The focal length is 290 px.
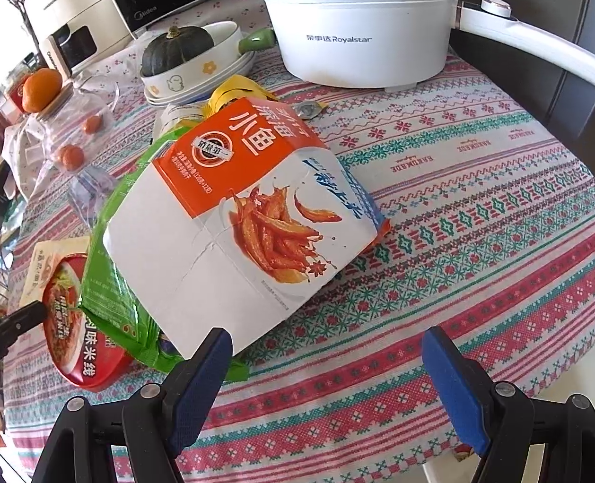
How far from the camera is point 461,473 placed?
0.139 metres

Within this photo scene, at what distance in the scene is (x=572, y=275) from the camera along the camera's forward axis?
0.480 ft

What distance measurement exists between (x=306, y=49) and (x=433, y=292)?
0.265m

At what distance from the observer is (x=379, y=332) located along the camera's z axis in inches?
6.63

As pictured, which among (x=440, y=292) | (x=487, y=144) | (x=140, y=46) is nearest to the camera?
(x=440, y=292)

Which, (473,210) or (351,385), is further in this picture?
(473,210)

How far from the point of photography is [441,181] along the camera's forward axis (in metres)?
0.214

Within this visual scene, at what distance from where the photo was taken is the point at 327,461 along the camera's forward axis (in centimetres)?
13.7

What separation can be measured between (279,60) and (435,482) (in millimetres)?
526

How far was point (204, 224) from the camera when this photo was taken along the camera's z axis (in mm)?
152

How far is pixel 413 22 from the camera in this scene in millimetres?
204

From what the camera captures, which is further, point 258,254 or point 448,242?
point 448,242

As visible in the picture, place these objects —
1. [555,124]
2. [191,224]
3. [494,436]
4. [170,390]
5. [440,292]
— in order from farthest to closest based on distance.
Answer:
[555,124], [440,292], [191,224], [170,390], [494,436]

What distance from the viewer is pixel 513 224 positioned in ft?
0.590

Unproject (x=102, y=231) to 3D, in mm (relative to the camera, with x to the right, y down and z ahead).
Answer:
(-135, -8, 169)

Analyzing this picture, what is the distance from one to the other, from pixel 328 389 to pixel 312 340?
0.033 m

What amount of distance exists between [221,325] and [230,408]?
6.6 centimetres

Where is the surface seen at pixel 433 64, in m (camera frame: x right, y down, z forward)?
(0.146, -0.204, 0.258)

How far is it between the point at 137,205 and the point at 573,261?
0.313 m

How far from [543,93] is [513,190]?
295mm

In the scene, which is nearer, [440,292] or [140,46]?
[440,292]

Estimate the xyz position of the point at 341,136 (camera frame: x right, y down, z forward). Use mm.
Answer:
(40, -100, 263)

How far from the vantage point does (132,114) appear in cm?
40.9
